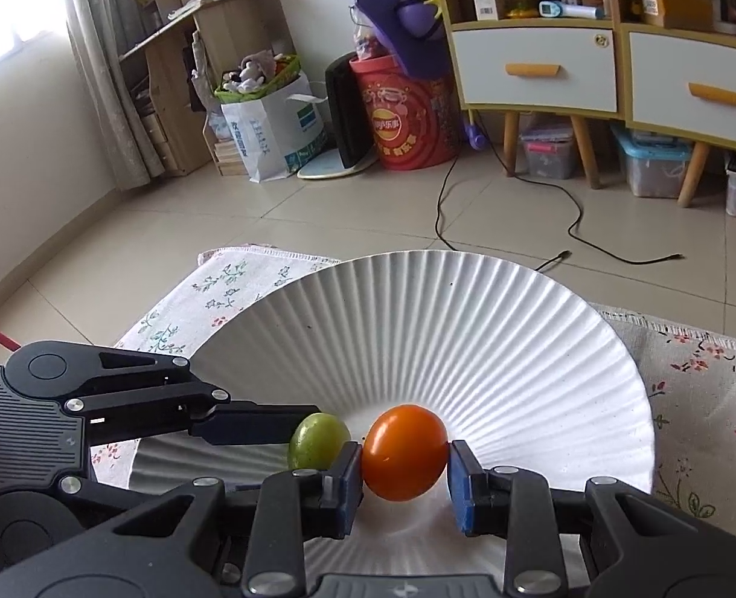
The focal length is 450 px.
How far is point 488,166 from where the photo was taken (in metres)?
1.128

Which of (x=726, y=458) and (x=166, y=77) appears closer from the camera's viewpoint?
(x=726, y=458)

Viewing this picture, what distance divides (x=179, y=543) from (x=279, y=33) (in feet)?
5.897

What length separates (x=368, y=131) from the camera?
4.233 ft

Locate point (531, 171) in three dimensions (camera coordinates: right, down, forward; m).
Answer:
(0.396, -0.323, 1.029)

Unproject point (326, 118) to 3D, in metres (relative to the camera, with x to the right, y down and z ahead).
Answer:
(-0.153, -0.637, 1.488)

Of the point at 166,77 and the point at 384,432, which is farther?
the point at 166,77

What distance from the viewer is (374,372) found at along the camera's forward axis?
0.698 ft

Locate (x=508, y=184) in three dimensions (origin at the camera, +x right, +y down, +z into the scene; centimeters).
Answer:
(33.5, -28.5, 103.8)

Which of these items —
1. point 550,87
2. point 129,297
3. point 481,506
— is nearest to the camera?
point 481,506

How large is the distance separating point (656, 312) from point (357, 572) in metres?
0.677

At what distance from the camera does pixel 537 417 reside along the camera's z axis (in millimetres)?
158

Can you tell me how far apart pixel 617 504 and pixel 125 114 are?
7.432ft

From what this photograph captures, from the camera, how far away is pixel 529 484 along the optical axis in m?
0.087

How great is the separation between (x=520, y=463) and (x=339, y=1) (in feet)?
4.999

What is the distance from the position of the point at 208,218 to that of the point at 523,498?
1491 mm

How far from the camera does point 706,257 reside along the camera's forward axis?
677 millimetres

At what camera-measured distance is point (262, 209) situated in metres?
1.334

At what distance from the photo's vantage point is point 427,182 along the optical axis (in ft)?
3.757

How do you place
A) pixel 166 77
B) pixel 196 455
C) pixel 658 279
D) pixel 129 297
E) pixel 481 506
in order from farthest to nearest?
pixel 166 77, pixel 129 297, pixel 658 279, pixel 196 455, pixel 481 506

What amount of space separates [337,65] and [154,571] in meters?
1.271

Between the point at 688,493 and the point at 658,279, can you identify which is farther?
the point at 658,279

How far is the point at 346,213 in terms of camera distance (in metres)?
1.147
